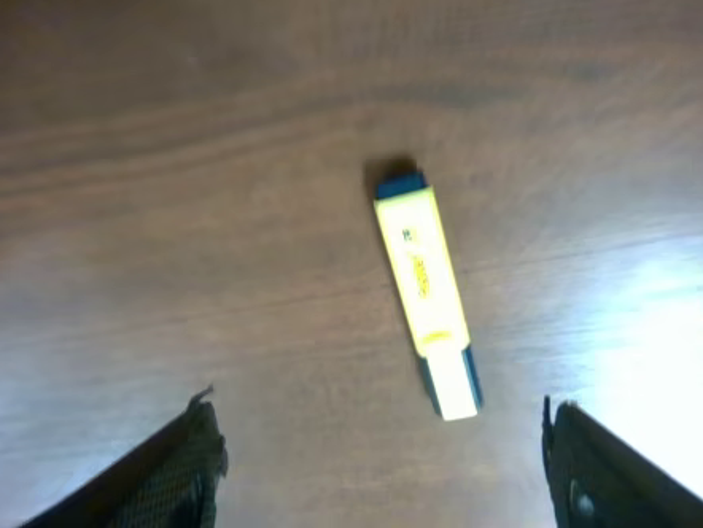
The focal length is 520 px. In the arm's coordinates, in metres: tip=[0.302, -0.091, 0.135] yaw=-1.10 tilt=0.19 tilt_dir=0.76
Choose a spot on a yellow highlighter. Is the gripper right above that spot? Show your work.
Yellow highlighter: at (407, 204)
Going straight down, the gripper lands at: (405, 245)
Offset right in the picture ≈ 0.001 m
Offset up in the picture ≈ 0.018 m
Picture right, in the arm's axes = (cos(yaw), sin(yaw)) = (cos(-1.10), sin(-1.10)) = (0.454, -0.891)
Picture up, in the arm's axes = (-sin(yaw), cos(yaw)) = (0.891, 0.454)
Move = offset right × picture right + offset up × picture up = 0.001 × (0.454, -0.891) + 0.018 × (0.891, 0.454) = (0.016, 0.007) m
Target = tip + move = (0.302, -0.091) + (0.016, 0.007) = (0.318, -0.084) m
Distance to move = √(0.016² + 0.007²) = 0.017 m
Lined up (within 0.02 m)? 0.017 < 0.02, so yes
